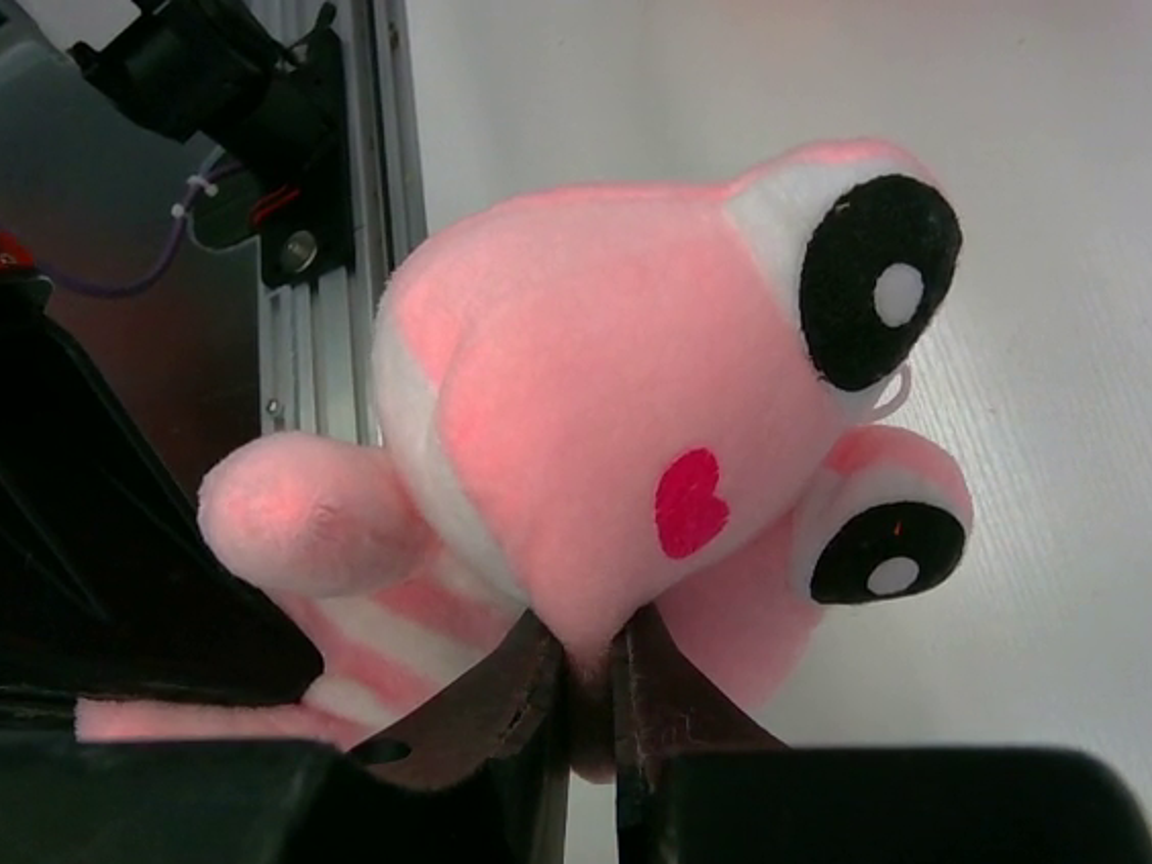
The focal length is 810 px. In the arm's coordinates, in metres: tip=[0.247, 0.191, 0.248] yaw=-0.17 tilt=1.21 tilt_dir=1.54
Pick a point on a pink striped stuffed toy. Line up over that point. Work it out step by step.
Pink striped stuffed toy: at (636, 378)
Where the gripper would land: (596, 600)
Offset right in the picture ≈ 0.022 m
Offset up in the picture ≈ 0.022 m
Picture right, in the arm's axes = (cos(yaw), sin(yaw)) = (cos(-0.17), sin(-0.17)) = (0.986, -0.169)
Picture up, in the arm's axes = (-sin(yaw), cos(yaw)) = (0.169, 0.986)
Move = offset right × picture right + offset up × picture up = 0.022 × (0.986, -0.169) + 0.022 × (0.169, 0.986) = (0.025, 0.018) m
New position = tip + move = (0.247, 0.191) + (0.025, 0.018) = (0.272, 0.209) m
Distance to move = √(0.025² + 0.018²) = 0.031 m
Lined up before moving (within 0.02 m)? 0.031 ≥ 0.02, so no
